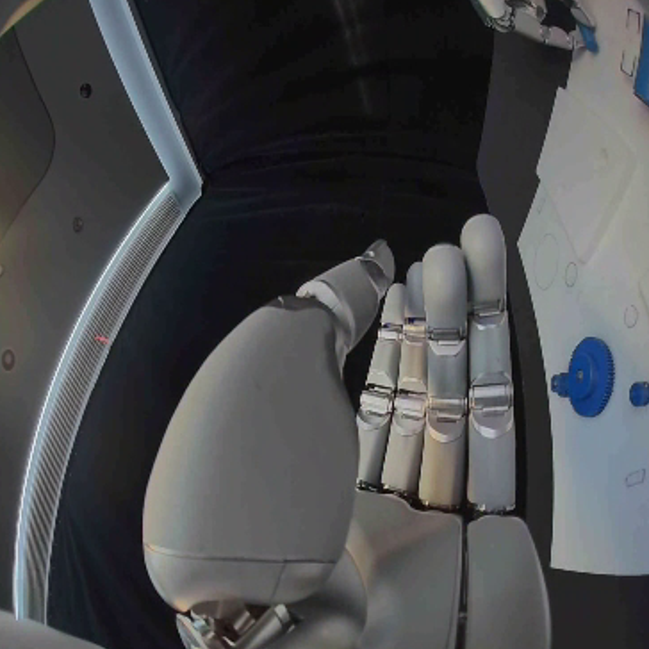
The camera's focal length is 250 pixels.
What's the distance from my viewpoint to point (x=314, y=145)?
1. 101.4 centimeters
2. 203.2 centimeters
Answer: 1
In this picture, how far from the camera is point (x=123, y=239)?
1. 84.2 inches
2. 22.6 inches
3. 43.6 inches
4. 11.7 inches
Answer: 3
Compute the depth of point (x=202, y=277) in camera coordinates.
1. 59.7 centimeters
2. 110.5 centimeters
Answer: 2
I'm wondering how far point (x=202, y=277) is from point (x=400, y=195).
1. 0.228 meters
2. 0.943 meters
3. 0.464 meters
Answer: 2
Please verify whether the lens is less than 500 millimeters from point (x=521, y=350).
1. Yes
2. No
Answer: 1
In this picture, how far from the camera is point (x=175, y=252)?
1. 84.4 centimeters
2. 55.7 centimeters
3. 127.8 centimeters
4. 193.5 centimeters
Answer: 3
